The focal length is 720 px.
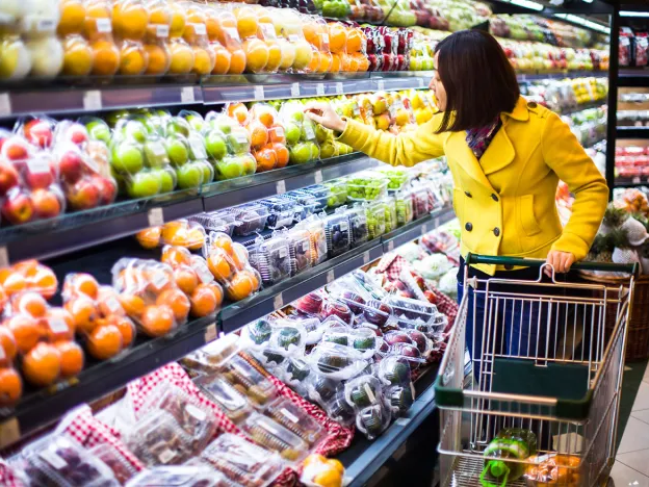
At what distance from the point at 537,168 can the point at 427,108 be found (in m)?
1.73

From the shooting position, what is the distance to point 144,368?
78.8 inches

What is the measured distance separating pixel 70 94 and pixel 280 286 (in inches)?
46.0

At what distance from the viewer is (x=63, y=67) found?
1.87 metres

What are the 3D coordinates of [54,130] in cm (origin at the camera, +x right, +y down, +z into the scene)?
(-77, -32, 204)

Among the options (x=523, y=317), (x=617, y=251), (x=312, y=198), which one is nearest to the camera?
(x=523, y=317)

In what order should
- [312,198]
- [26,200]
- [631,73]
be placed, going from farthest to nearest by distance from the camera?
1. [631,73]
2. [312,198]
3. [26,200]

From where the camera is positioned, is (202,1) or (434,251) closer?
(202,1)

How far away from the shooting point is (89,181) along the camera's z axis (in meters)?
1.90

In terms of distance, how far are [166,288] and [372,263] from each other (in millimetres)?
2258

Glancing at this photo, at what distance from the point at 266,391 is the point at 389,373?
1.84 ft

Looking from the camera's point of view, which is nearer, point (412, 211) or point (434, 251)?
point (412, 211)

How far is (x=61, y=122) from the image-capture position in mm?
2047

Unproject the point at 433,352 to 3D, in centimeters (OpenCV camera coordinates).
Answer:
(51, 51, 338)

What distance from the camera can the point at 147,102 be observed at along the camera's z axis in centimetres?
208

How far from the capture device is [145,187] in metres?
2.06

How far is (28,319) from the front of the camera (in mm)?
1748

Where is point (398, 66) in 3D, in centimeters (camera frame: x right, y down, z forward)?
(39, -92, 371)

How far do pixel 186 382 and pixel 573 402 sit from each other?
51.3 inches

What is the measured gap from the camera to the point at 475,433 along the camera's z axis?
234cm

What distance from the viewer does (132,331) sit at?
203cm

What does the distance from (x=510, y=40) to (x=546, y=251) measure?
3.85m

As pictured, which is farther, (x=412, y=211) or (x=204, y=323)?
(x=412, y=211)
